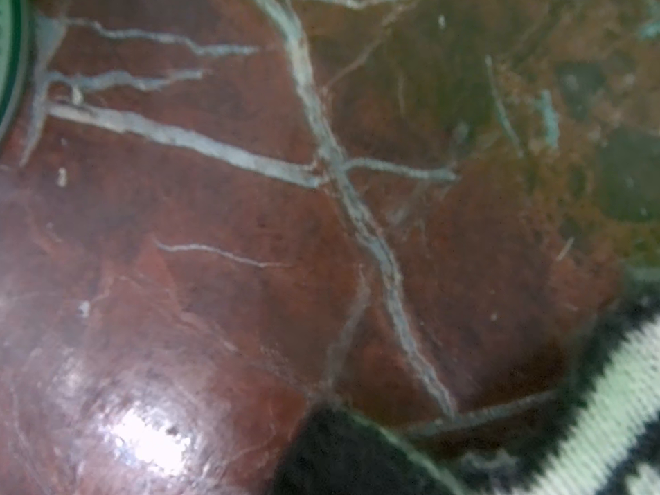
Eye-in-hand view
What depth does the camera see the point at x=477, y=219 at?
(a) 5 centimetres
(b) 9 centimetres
(b) 9 centimetres

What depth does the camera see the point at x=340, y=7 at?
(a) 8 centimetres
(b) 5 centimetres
(a) 8 centimetres

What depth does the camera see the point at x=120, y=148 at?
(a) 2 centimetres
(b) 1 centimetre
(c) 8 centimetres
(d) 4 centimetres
(c) 8 centimetres

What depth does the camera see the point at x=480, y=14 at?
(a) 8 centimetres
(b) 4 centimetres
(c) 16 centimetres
(a) 8 centimetres

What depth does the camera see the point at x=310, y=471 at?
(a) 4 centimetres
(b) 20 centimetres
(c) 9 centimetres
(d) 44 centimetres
(c) 9 centimetres

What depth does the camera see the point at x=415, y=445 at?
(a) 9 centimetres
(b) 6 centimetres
(a) 9 centimetres

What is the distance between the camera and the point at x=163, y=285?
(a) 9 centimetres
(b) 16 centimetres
(a) 9 centimetres

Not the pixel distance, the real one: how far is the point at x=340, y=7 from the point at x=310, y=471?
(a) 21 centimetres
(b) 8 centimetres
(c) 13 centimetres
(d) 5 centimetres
(b) 8 centimetres

